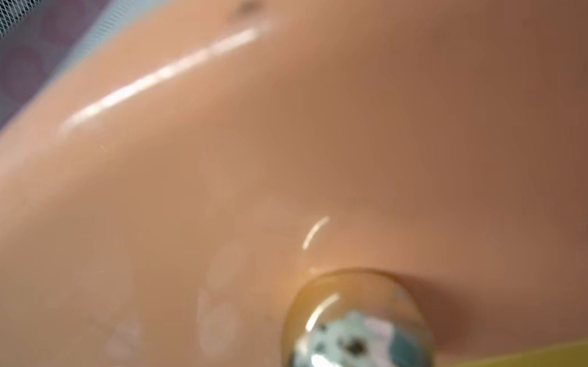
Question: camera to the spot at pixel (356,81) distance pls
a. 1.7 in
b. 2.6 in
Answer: a. 1.7 in

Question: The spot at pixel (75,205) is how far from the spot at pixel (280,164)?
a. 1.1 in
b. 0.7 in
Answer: a. 1.1 in

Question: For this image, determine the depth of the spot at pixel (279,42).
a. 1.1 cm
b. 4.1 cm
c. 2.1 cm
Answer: b. 4.1 cm

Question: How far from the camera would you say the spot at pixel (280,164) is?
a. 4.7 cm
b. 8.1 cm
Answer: a. 4.7 cm

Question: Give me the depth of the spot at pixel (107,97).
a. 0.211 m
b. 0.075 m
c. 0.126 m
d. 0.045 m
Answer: d. 0.045 m

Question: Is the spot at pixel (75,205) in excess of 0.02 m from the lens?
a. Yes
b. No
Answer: a. Yes

